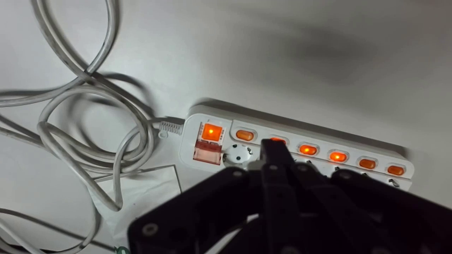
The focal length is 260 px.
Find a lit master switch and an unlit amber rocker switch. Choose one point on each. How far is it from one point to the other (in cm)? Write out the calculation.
Lit master switch: at (212, 132), depth ~ 31.3 cm
Unlit amber rocker switch: at (244, 135), depth ~ 31.7 cm
Difference across the image ~ 4.0 cm
Depth difference = 31.7 - 31.3 = 0.4 cm
Total distance = sqrt(difference across the image**2 + depth difference**2) = sqrt(4.0**2 + 0.4**2) = 4.0 cm
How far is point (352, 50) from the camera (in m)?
0.323
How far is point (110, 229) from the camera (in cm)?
38.6
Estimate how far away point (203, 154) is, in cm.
31.3
